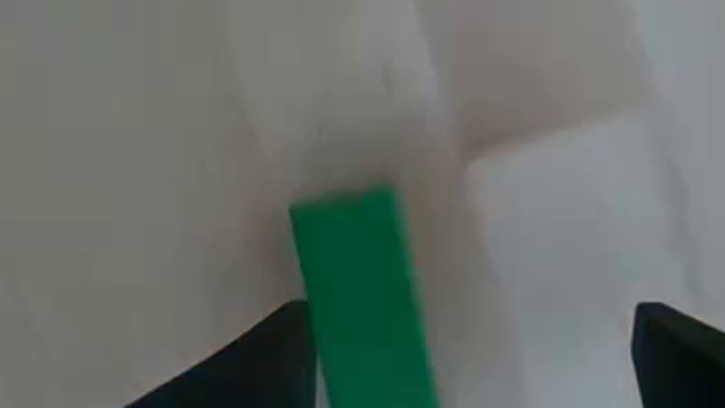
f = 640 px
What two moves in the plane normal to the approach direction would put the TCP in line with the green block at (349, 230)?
Just 1.1 inches left and 0.3 inches up.

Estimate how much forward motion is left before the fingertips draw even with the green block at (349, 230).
The green block at (349, 230): 1.2 inches.

